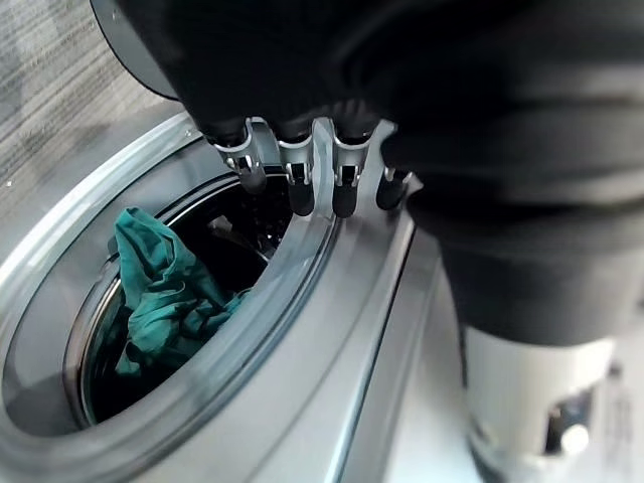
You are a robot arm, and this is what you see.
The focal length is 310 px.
Prompt: I'd like the distance from the camera to pixel (272, 416).
Response: 134 millimetres.

Prompt: Say how much deeper pixel (85, 323) sits than pixel (273, 261).
Response: 156 millimetres.

Prompt: How far does pixel (272, 416) sit from pixel (454, 260)?
Response: 106 millimetres.

Prompt: closer to camera: pixel (396, 367) or pixel (454, 260)?
Response: Pixel (454, 260).

Prompt: Camera-to-pixel (524, 379) range?
Response: 71 millimetres.

